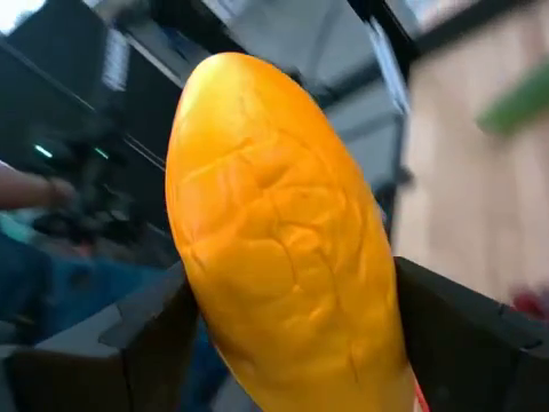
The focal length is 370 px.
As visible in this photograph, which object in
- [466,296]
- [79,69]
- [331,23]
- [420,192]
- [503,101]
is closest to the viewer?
[466,296]

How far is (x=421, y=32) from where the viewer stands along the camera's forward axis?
0.659 meters

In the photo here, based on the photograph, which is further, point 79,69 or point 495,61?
point 79,69

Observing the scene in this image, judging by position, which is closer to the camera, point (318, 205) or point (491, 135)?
point (318, 205)

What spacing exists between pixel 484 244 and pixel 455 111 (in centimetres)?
22.1

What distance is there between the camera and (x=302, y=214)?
3.19 inches

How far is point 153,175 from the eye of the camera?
209.4 cm

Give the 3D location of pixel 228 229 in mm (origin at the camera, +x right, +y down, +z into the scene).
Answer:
(-10, 5, 81)

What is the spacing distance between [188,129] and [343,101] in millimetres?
730

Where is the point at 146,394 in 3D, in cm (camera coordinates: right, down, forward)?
(-2.4, 3.5, 6.7)

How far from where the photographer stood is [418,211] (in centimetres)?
47.0

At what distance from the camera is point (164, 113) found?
2.221 metres

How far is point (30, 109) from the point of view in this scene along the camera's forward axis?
1.558 m

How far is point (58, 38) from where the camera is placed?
1703mm

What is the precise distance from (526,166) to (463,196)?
0.066 metres

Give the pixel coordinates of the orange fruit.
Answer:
(283, 230)

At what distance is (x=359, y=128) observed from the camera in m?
0.672

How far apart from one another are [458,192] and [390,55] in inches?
11.47
